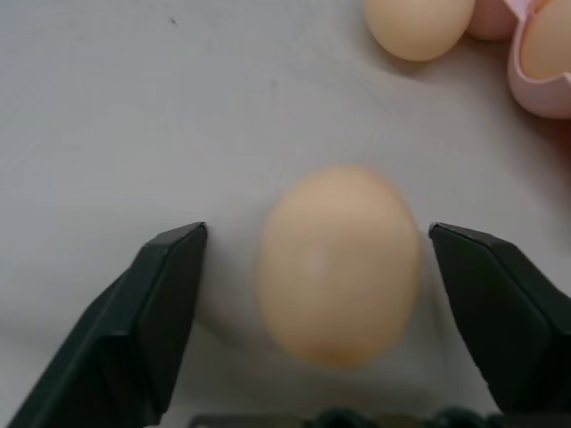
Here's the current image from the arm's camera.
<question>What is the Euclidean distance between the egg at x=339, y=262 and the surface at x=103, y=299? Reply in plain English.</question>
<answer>~4.7 cm</answer>
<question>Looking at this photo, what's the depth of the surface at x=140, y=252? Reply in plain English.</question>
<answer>It's 7.3 cm away.</answer>
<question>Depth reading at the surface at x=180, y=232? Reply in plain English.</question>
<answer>Its depth is about 8.7 cm.</answer>
